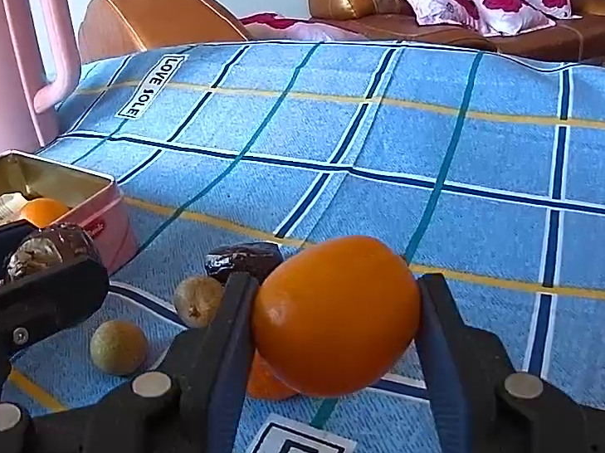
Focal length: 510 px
The physical width of the orange located at (337, 309) comes out to 37mm.
The distance between the lens and the orange located at (337, 309) is 101mm.
